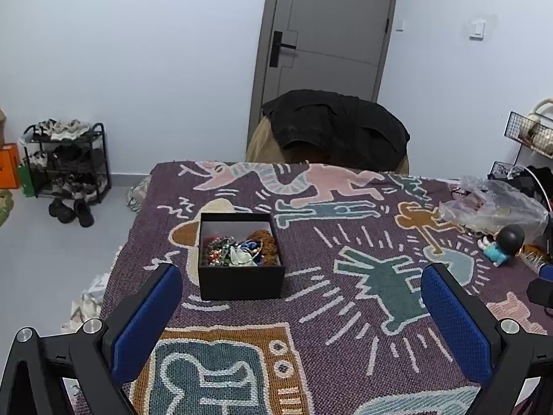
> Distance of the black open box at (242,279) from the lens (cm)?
31.9 cm.
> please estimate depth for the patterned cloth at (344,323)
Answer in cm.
It's 32.7 cm away.
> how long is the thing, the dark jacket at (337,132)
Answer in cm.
48.5 cm.
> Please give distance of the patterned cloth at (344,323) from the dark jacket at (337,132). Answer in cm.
Roughly 65.6 cm.
